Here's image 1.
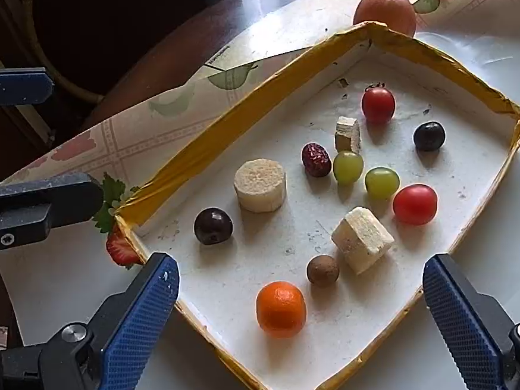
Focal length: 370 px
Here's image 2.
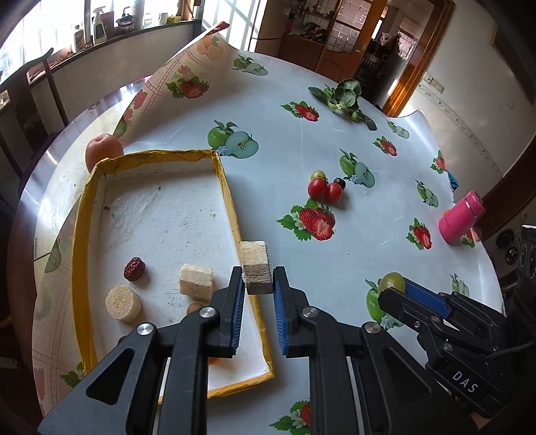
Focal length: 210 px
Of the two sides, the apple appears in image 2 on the left.
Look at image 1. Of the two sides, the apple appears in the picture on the right.
